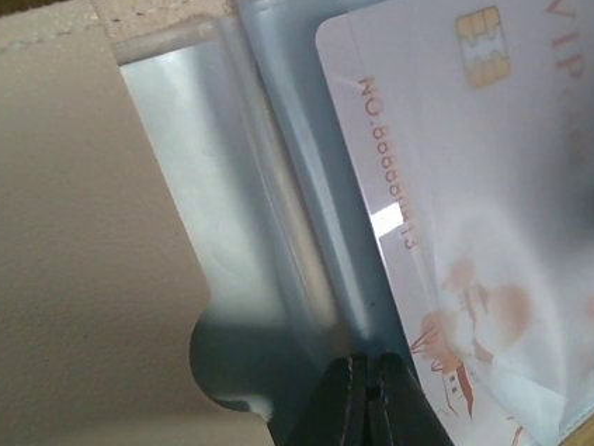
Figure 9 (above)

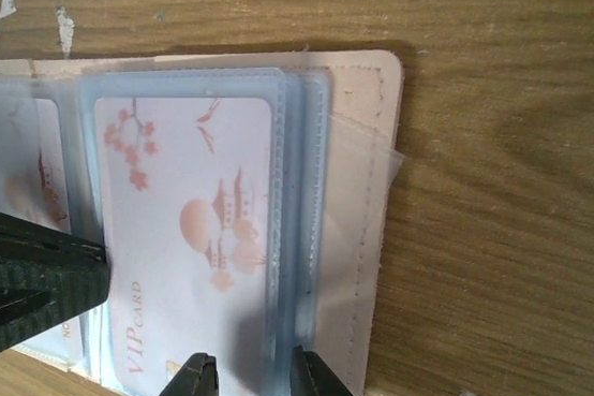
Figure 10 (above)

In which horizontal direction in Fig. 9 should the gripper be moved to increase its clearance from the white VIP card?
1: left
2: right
1
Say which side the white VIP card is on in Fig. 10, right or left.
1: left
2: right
1
